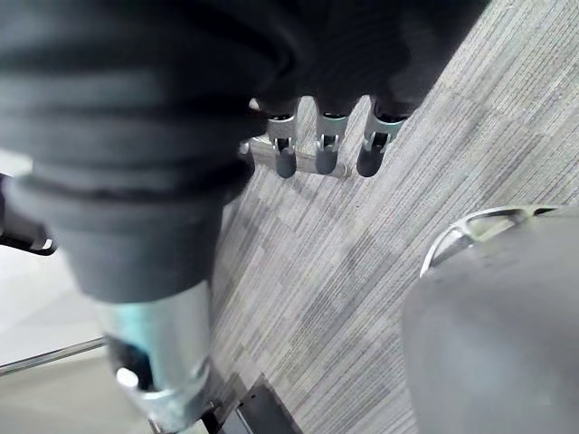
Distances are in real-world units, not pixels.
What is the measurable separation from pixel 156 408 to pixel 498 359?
207 millimetres

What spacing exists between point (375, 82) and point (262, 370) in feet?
3.097

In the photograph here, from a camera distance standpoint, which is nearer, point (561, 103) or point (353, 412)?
point (561, 103)

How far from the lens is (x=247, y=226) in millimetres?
878

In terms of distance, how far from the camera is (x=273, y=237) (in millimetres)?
811

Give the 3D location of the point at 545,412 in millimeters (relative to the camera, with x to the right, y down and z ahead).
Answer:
(142, 100, 142)

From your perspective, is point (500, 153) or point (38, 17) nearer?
point (38, 17)

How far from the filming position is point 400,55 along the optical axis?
0.069m

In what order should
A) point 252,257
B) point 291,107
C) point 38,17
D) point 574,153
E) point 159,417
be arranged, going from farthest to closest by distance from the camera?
point 252,257
point 574,153
point 291,107
point 159,417
point 38,17

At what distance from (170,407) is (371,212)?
605 millimetres

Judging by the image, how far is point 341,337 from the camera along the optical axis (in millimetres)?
695

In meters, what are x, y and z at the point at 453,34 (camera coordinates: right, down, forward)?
(0.041, -0.046, 0.065)

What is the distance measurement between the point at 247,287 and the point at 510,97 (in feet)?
2.594

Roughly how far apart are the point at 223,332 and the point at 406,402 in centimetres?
61.6

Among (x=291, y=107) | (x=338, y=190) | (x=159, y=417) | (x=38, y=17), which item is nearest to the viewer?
(x=38, y=17)

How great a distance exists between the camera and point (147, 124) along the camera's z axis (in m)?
0.046

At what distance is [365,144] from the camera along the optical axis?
15.3cm

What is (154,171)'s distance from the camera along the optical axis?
50 millimetres

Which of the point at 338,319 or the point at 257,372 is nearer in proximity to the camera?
the point at 338,319

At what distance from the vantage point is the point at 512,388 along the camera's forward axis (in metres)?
0.161

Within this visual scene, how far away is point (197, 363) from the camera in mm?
78

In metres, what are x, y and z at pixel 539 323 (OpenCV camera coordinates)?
(0.167, 0.062, 0.175)

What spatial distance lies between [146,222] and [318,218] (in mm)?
672
